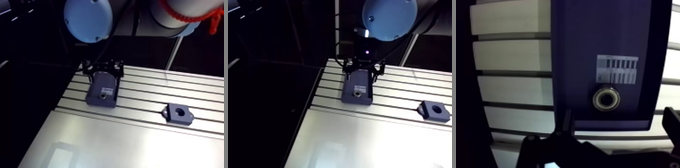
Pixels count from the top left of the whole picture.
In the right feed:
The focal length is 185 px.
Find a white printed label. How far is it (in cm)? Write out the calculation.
Position in the image: (617, 67)
Endpoints: (596, 68), (637, 71)
Apparent size = sqrt((637 - 596)^2 + (71 - 68)^2) = 41 px
Actual size: about 5.0 cm
Distance from the camera = focal length * actual size / apparent size = 185 * 5.0 / 41 = 22.6 cm
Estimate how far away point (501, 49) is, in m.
0.214
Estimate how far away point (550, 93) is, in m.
0.243
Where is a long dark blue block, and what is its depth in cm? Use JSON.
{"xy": [605, 38], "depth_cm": 20.4}
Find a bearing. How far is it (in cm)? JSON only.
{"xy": [606, 97], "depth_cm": 23.2}
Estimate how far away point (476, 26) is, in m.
0.198
